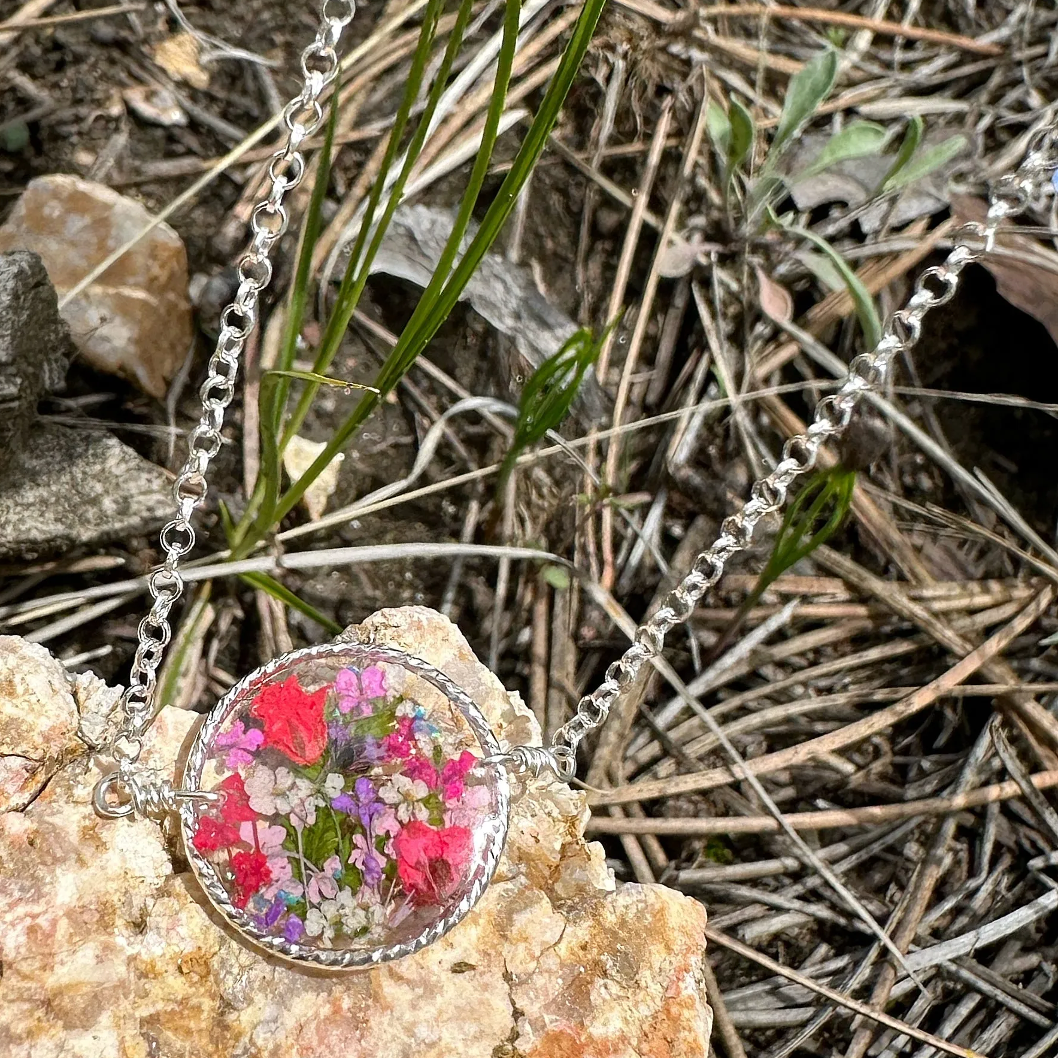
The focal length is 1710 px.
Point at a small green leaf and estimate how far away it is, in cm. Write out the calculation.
Pixel: (549, 396)
Endpoints: (498, 496), (617, 318)
Apparent size = sqrt((617 - 498)^2 + (496 - 318)^2) = 214 px
Physical size: about 1.8 cm
Depth = focal length * physical size / apparent size = 1710 * 1.8 / 214 = 14.4 cm
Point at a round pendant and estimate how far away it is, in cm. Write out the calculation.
Pixel: (345, 805)
Endpoints: (212, 899), (481, 711)
Apparent size = sqrt((481 - 212)^2 + (899 - 711)^2) = 328 px
Physical size: about 2.5 cm
Depth = focal length * physical size / apparent size = 1710 * 2.5 / 328 = 13.0 cm
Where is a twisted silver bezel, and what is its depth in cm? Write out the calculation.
Pixel: (351, 954)
Endpoints: (227, 921), (465, 691)
Apparent size = sqrt((465 - 227)^2 + (921 - 691)^2) = 331 px
Physical size: about 2.4 cm
Depth = focal length * physical size / apparent size = 1710 * 2.4 / 331 = 12.4 cm
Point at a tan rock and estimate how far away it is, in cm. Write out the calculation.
Pixel: (124, 293)
Endpoints: (38, 178), (175, 372)
Apparent size = sqrt((175 - 38)^2 + (372 - 178)^2) = 237 px
Physical size: about 2.1 cm
Depth = focal length * physical size / apparent size = 1710 * 2.1 / 237 = 15.2 cm
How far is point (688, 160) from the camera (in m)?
0.17
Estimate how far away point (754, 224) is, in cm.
16.3
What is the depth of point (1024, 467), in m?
0.16
